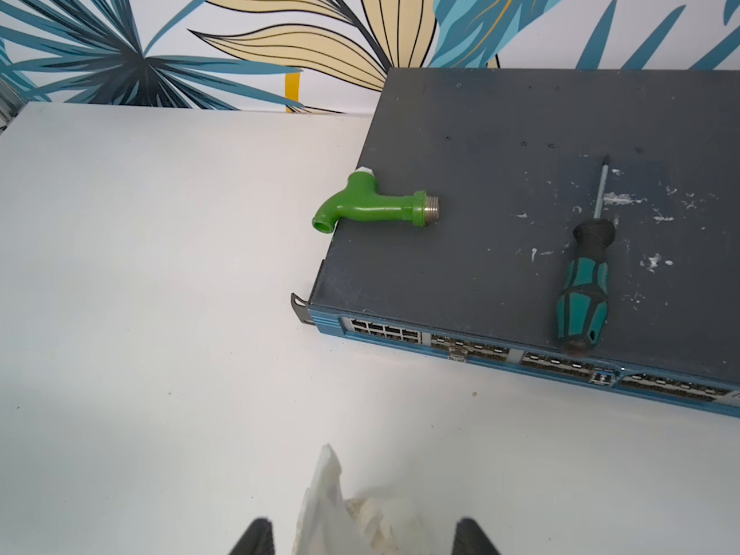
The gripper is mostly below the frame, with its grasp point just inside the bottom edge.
the green-handled screwdriver located at (585, 278) offset from gripper (L/R):
14.6 cm to the right
the green-handled screwdriver located at (585, 278) approach depth from the fingertips:
17.7 cm
